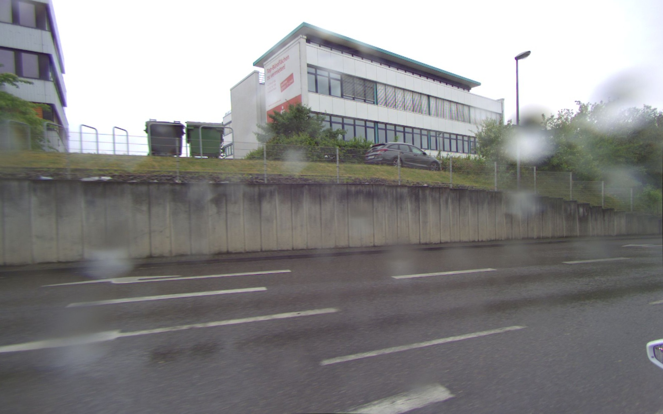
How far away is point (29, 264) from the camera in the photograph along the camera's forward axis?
801 cm

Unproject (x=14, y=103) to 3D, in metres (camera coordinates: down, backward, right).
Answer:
(-5.91, -19.67, -18.50)

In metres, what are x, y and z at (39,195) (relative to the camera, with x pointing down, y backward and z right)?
(-0.32, -8.22, -7.11)

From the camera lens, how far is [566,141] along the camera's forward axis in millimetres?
21177

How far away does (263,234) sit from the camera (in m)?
10.5

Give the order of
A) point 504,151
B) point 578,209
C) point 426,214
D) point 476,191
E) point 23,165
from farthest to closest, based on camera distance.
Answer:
point 504,151 > point 578,209 > point 476,191 > point 426,214 > point 23,165

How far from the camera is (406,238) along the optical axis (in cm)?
1268

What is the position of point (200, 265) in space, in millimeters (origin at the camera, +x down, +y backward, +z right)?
(1515, -9568, -3773)

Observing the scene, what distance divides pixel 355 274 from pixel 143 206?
677cm

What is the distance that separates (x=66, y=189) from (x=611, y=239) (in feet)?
69.0

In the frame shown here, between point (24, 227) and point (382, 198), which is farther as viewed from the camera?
point (382, 198)

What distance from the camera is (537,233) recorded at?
15.8 metres

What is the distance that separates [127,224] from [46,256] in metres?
1.85

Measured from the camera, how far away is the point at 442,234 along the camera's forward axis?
13.4 meters

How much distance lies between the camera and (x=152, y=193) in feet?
30.3

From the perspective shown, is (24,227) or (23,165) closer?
(24,227)

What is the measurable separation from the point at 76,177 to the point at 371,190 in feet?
28.1

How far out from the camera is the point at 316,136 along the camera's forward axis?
20.5 m

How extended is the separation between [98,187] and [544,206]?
17496mm

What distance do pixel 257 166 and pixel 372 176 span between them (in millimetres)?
4155

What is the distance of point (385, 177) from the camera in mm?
12614

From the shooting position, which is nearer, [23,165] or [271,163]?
[23,165]

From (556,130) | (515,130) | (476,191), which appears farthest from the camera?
(556,130)
